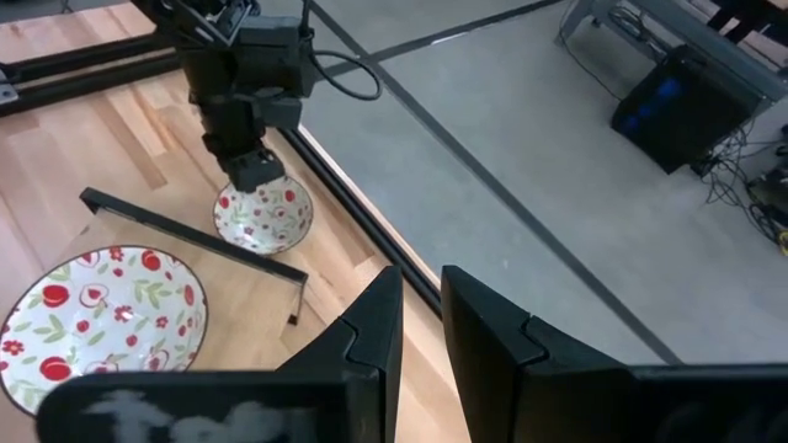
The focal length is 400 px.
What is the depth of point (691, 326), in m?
1.784
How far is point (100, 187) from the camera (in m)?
0.529
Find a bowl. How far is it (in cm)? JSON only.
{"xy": [264, 217], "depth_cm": 53.5}
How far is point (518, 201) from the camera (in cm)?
193.2
